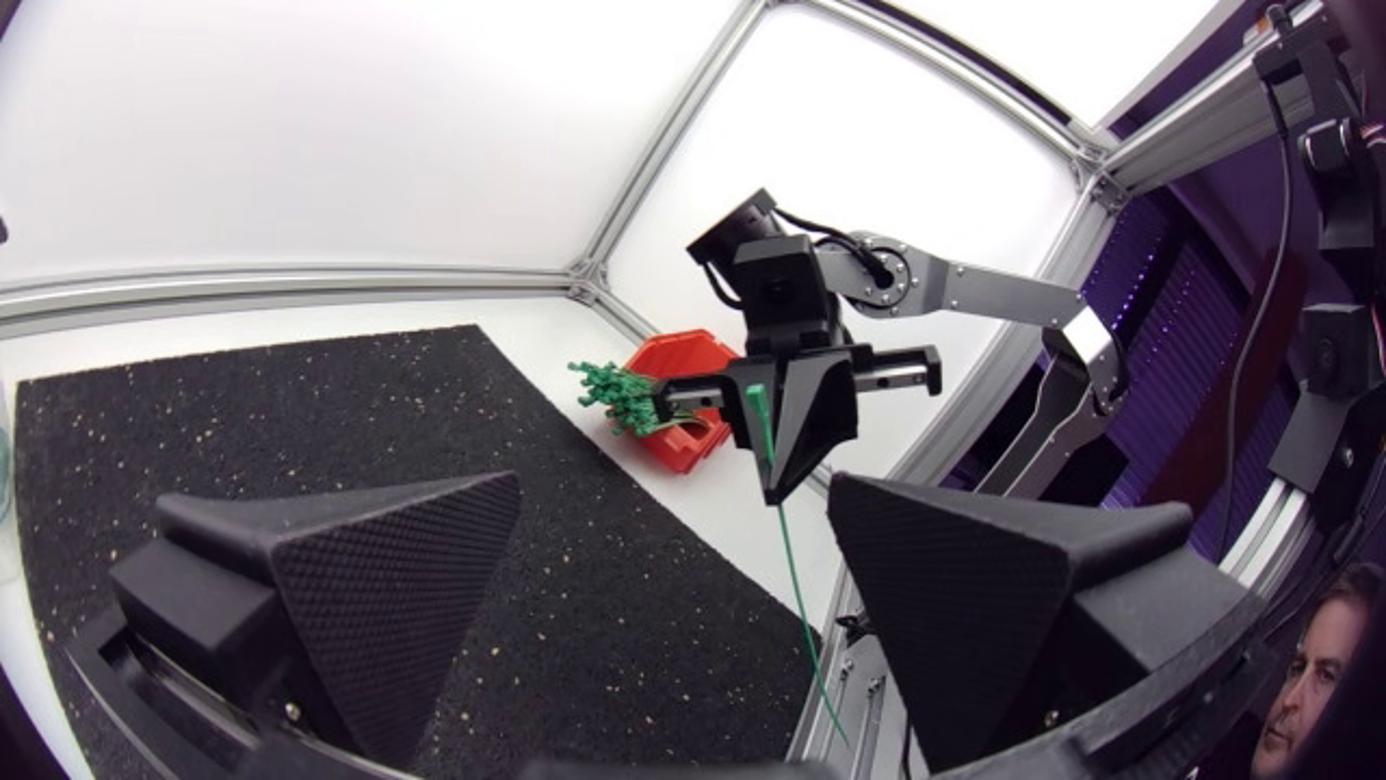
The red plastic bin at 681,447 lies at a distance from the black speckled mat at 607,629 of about 26.5 cm.
